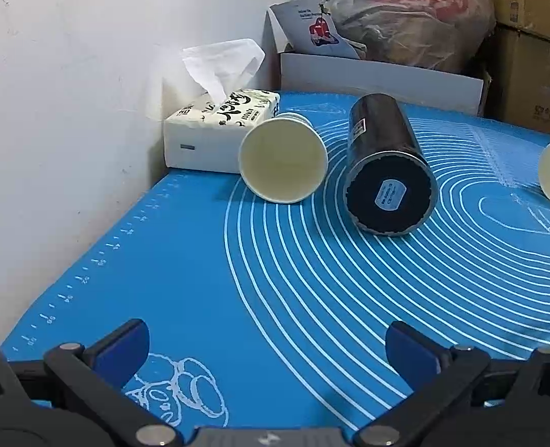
* **the surface at (497, 281) → the surface at (401, 197) length:** 9.3 cm.
* **the surface at (312, 105) z-depth:** 57.0 cm.
* **the surface at (497, 281) depth:** 23.3 cm.
* **lens-to-surface at (346, 44) distance:** 58.6 cm.
* **the surface at (409, 206)–the surface at (185, 218) distance:** 17.0 cm.
